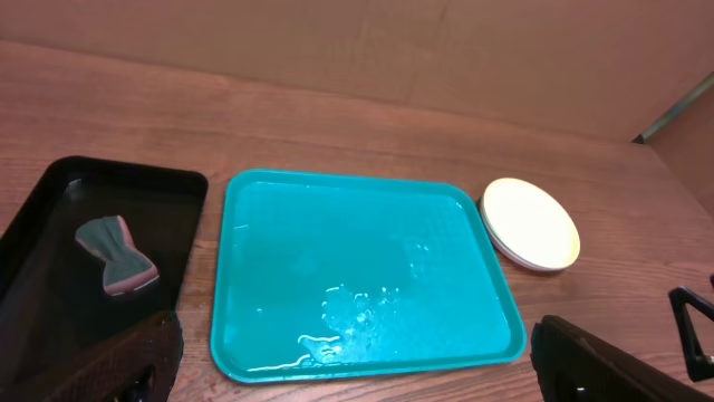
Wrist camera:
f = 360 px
Given the point at (x=649, y=170) and the point at (x=409, y=193), return the one farther from the camera. Reply in plain English.

Between the point at (x=649, y=170) and the point at (x=409, y=193), the greater distance from the camera belongs to the point at (x=649, y=170).

Depth difference? the point at (x=552, y=136) vs. the point at (x=391, y=46). Give it in m. Reply in plain English.

Along the depth axis, the point at (x=552, y=136) lies beyond the point at (x=391, y=46) by 0.188 m.

Which has more distance from the camera: the point at (x=625, y=127) or the point at (x=29, y=237)? Reply in plain English.

Seen from the camera, of the point at (x=29, y=237) and the point at (x=625, y=127) the further one is the point at (x=625, y=127).

